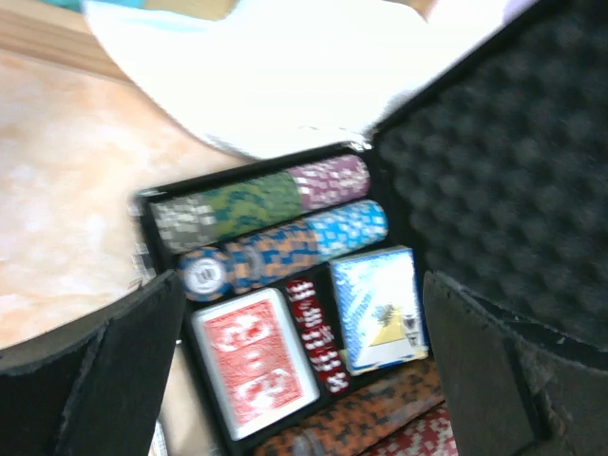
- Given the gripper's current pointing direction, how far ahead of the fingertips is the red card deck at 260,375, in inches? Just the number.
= 1.2
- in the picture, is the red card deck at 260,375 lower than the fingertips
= yes
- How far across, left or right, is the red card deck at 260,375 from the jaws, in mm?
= left 30
